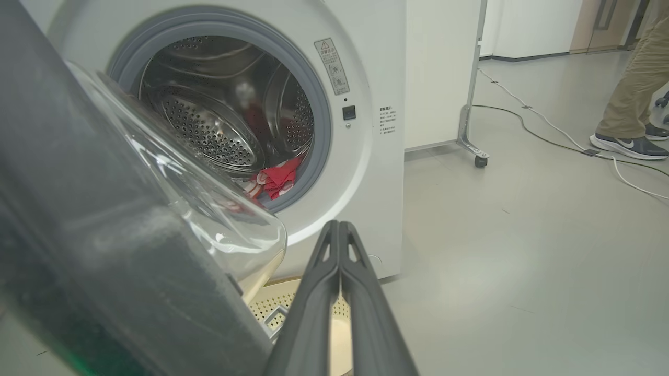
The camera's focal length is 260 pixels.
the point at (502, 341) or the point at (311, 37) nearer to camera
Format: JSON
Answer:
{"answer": "point at (311, 37)"}
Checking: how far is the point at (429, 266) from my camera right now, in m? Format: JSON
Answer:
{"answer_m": 0.688}
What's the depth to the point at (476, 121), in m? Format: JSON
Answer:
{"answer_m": 1.474}
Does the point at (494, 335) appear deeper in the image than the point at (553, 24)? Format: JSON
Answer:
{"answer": false}
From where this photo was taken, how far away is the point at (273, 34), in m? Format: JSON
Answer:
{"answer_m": 0.315}
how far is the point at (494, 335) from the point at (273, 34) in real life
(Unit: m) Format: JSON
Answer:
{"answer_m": 0.679}
